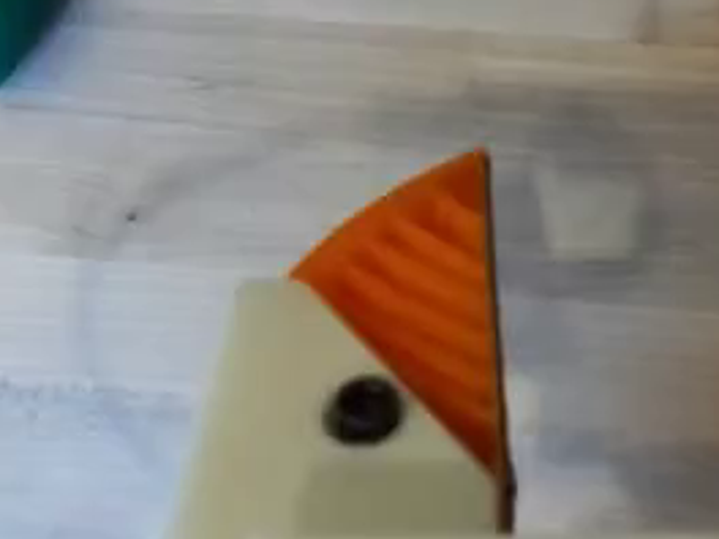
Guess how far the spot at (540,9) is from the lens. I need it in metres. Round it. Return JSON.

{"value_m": 0.35}

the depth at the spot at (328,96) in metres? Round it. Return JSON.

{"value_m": 0.37}

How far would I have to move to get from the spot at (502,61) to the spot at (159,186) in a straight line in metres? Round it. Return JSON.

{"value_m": 0.13}

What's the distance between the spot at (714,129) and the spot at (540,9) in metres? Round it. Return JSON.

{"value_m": 0.08}

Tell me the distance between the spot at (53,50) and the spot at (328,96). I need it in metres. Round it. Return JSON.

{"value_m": 0.11}

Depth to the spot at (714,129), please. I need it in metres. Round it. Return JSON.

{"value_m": 0.33}

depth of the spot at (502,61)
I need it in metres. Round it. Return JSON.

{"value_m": 0.35}

